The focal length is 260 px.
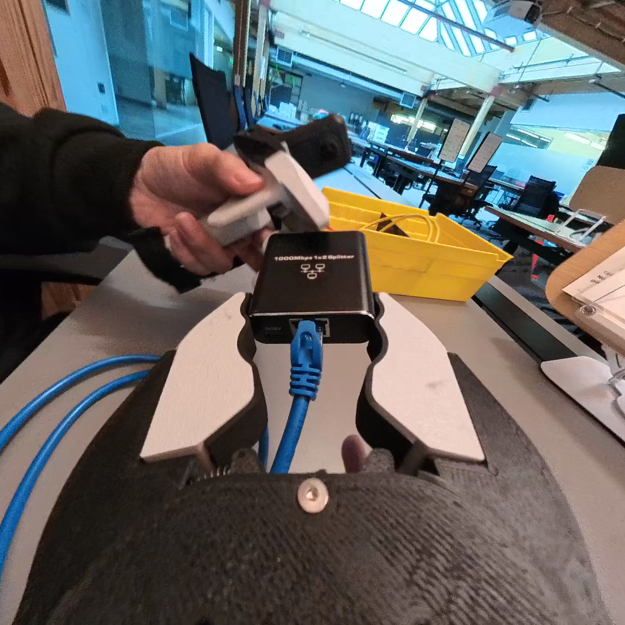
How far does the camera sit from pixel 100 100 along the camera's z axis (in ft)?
11.955

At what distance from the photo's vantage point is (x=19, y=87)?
1.700ft

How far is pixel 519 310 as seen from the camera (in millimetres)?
522

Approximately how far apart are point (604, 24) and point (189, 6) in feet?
21.469

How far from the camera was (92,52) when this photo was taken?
3.428m

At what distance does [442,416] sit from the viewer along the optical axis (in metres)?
0.069

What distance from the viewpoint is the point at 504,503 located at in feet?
0.172

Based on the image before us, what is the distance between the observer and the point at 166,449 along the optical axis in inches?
2.41

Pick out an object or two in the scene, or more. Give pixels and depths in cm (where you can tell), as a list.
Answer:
- blue ethernet cord [304, 358]
- black switch [312, 287]: 11.5 cm
- yellow bin [423, 257]: 39.1 cm
- table [135, 304]: 27.8 cm

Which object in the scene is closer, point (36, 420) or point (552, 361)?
point (36, 420)

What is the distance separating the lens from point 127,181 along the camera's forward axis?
19.6cm

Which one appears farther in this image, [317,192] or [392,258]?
[392,258]

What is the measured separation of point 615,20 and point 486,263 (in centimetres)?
690.4

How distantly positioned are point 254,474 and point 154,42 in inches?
245.71

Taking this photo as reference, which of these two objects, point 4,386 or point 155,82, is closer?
point 4,386

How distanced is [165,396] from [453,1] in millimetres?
7529

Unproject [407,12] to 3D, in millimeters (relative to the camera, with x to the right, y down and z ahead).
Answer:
(1775, -5618, 4906)

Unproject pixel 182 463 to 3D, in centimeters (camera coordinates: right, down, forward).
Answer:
(-2.9, 3.4, 5.9)
